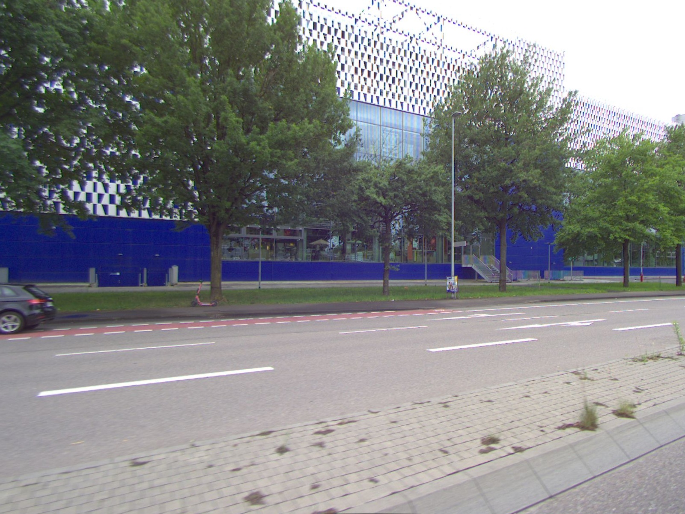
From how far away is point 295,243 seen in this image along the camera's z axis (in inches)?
1992

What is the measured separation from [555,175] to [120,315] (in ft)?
84.8

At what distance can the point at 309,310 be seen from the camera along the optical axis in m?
17.9

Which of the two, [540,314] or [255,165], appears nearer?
[540,314]

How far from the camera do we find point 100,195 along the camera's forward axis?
32.1 metres

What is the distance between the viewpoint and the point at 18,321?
12.5 meters

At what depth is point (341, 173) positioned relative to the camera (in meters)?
22.1

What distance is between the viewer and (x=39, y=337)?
36.3ft

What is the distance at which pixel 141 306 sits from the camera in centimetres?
1930

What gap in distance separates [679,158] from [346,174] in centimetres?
3549

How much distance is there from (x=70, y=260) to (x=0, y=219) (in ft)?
15.2

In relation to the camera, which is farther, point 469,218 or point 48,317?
point 469,218

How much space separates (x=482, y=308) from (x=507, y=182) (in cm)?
1122

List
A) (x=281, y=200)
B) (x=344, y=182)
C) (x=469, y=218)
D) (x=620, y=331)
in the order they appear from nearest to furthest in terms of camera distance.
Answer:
1. (x=620, y=331)
2. (x=281, y=200)
3. (x=344, y=182)
4. (x=469, y=218)

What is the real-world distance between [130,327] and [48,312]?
226 cm

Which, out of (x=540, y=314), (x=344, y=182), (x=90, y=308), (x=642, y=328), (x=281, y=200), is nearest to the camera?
(x=642, y=328)

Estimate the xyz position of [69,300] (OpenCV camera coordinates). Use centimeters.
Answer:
(-800, 123, 1302)

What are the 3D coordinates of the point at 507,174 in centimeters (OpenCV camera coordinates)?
(1071, -515, 2664)

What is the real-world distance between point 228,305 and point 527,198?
63.8ft

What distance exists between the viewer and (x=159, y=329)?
12.1 m

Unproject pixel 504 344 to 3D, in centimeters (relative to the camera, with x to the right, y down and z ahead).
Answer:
(329, 169, 831)

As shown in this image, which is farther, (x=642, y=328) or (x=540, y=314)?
(x=540, y=314)

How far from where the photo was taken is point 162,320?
14659mm
